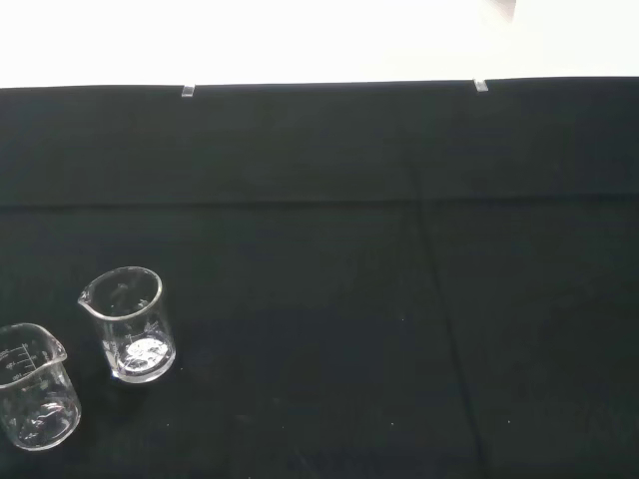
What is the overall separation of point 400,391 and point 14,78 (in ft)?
2.880

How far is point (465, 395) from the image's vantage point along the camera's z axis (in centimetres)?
59.1

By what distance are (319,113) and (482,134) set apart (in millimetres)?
262

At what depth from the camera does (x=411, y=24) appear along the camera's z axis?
1069 millimetres

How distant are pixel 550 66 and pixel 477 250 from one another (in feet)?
1.742

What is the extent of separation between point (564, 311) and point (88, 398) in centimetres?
50.2

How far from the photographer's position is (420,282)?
2.318 feet

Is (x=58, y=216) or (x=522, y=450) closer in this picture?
(x=522, y=450)

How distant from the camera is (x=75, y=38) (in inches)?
41.26

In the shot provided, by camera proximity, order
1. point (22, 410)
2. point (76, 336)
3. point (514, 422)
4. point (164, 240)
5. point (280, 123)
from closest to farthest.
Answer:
point (22, 410)
point (514, 422)
point (76, 336)
point (164, 240)
point (280, 123)

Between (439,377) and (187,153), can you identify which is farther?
(187,153)

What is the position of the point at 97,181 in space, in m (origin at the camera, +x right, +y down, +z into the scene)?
(-0.310, -0.082, 0.846)

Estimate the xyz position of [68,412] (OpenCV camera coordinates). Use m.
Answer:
(-0.230, 0.156, 0.557)

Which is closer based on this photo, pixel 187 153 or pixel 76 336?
pixel 76 336

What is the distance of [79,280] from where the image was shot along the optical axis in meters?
0.701

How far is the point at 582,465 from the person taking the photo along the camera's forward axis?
0.539 metres

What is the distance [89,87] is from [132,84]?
70mm

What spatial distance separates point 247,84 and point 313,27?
151 millimetres

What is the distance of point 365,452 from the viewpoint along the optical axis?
1.786 feet

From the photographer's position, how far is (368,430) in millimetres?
561

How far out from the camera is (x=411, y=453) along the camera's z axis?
54.5 centimetres

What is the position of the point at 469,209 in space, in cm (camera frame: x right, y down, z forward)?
(19.6, -4.2, 81.3)

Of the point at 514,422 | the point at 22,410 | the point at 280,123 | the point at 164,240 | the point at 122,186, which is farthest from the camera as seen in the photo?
the point at 280,123
